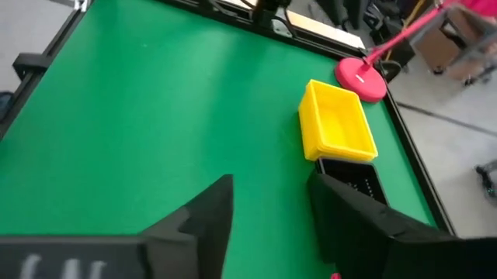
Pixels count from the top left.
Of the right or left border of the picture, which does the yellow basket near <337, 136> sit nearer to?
right
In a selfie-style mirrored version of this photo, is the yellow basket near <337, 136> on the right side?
no
